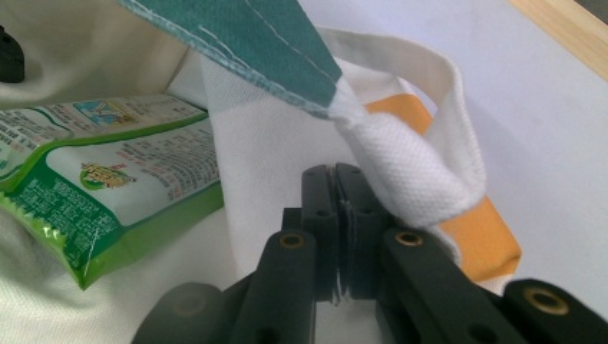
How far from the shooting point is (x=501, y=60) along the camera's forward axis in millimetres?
228

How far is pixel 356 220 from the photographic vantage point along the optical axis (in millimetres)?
76

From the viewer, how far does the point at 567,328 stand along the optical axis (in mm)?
50

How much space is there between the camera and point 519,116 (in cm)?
21.0

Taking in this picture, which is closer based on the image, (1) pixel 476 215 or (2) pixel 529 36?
(1) pixel 476 215

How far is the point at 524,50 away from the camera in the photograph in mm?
229

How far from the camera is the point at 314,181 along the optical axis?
9.5cm

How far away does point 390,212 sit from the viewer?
0.260ft

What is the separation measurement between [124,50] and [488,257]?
25.0 centimetres

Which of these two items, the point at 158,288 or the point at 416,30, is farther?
the point at 416,30

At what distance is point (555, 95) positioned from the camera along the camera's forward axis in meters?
0.214

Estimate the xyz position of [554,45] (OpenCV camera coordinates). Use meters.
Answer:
(0.186, -0.094, 0.229)

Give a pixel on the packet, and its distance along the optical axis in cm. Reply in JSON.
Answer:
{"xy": [108, 194], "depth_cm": 11.8}

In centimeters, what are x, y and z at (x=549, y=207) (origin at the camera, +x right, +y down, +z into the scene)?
(14.9, 2.1, 18.6)

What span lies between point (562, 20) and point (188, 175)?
318 mm

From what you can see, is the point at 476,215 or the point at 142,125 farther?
the point at 142,125

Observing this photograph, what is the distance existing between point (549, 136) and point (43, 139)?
279 mm
